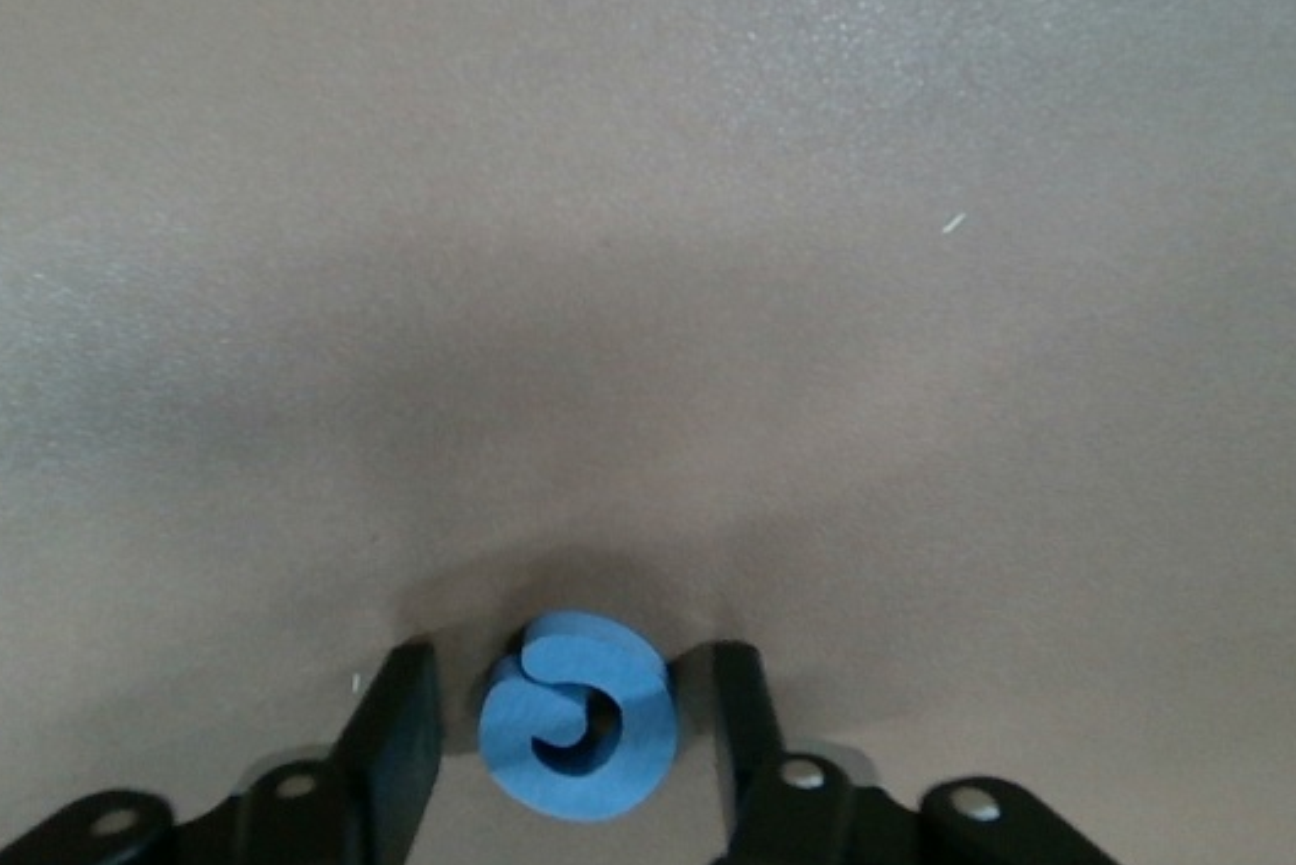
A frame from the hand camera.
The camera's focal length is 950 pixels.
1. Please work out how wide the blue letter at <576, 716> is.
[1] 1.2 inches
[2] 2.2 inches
1
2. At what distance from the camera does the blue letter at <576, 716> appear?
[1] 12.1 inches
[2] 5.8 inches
2
